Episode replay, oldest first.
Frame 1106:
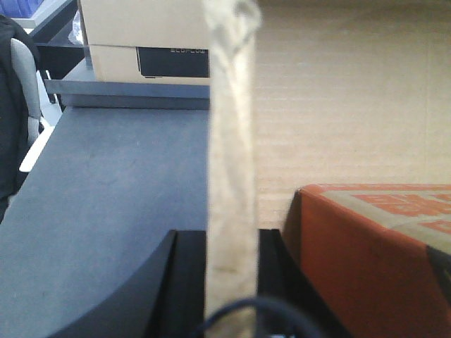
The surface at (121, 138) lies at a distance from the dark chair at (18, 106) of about 43.0 cm.
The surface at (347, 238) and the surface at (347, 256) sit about 1.1 cm from each other.
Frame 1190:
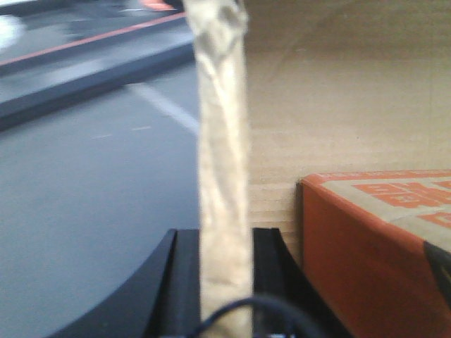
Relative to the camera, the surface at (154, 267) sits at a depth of 8.6 cm.
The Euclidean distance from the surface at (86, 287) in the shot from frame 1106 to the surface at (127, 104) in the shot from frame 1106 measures 45.6 cm.
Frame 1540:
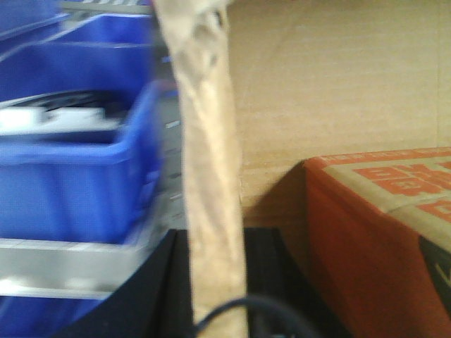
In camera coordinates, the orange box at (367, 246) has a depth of 16.3 cm.
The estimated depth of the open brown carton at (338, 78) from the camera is 24.3 cm.
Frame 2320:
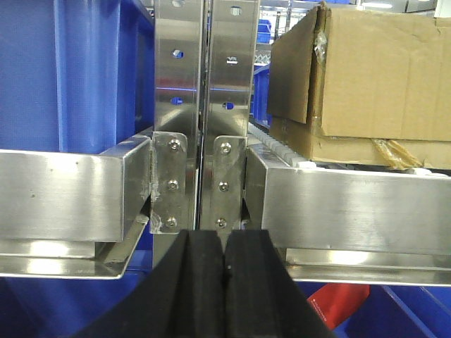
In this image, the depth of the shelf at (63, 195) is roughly 27.3 cm.
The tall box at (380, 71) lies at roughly 42.0 cm from the camera.
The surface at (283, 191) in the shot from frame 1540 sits 25.4 cm from the camera.
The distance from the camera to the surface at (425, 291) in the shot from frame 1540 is 12.7 cm.
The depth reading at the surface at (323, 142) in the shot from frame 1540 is 25.0 cm.
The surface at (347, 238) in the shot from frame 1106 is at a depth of 18.0 cm.
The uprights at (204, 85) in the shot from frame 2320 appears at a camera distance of 37.6 cm.
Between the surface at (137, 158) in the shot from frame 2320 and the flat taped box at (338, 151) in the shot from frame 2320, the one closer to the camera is the surface at (137, 158) in the shot from frame 2320.
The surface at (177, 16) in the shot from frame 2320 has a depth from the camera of 34.4 cm.
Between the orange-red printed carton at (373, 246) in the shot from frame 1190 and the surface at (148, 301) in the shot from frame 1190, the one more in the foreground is the surface at (148, 301) in the shot from frame 1190.
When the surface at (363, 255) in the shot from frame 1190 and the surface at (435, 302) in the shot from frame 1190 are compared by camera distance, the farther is the surface at (363, 255) in the shot from frame 1190.
